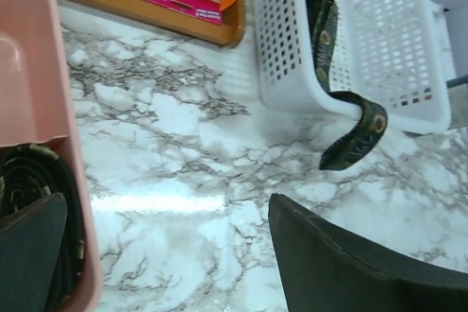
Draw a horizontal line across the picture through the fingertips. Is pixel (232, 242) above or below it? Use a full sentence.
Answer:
In the picture, pixel (232, 242) is below the fingertips.
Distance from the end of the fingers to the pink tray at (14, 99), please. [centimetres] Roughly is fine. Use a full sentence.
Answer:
The Euclidean distance from the gripper fingertips to the pink tray at (14, 99) is 21cm.
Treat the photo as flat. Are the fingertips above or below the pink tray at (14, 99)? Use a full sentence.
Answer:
The fingertips appear below the pink tray at (14, 99) in the photo.
